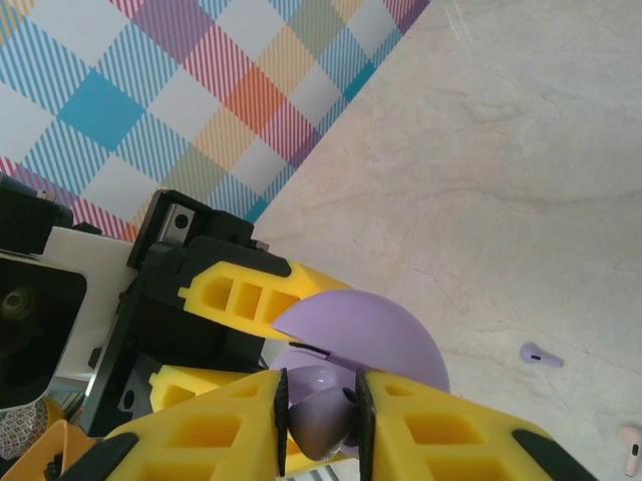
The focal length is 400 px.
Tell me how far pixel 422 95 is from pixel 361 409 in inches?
24.05

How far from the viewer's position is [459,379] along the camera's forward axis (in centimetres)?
38.5

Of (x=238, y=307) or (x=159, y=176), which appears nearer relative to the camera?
(x=238, y=307)

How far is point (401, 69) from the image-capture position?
676mm

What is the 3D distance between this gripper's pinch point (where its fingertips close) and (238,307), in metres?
0.043

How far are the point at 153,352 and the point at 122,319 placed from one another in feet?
0.053

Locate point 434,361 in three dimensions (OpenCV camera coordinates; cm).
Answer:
(2.7, 2.7, 8.8)

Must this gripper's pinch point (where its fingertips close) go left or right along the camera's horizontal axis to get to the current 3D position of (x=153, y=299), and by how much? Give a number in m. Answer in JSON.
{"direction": "left", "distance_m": 0.060}

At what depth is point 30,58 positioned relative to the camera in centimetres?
51.8

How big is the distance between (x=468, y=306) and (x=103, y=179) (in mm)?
565

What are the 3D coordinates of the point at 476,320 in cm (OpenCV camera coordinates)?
(16.4, 8.0, 40.1)

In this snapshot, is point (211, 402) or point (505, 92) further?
point (505, 92)

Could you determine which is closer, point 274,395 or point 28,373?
point 274,395

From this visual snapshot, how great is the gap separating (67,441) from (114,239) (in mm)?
690

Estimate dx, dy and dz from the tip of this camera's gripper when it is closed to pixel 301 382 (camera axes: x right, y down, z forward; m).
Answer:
(-0.006, 0.003, 0.014)

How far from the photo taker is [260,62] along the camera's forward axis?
26.53 inches

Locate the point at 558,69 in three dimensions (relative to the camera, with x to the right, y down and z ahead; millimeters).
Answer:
(299, -213, 482)

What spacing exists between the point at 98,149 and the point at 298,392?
24.50 inches

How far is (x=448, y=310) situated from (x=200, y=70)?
522 mm

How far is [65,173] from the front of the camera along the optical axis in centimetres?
59.2

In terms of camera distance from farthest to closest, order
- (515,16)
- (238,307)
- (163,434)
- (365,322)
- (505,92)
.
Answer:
(515,16) > (505,92) > (238,307) > (365,322) > (163,434)

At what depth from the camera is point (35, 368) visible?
0.112 metres

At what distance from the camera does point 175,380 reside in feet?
0.401

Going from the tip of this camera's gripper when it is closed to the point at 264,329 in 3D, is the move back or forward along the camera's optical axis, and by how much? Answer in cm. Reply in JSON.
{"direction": "forward", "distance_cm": 2.6}

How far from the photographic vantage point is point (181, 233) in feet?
0.520

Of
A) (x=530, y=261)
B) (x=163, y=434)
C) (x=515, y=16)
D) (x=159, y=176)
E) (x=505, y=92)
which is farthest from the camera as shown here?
(x=159, y=176)

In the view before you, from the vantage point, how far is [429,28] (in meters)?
0.684
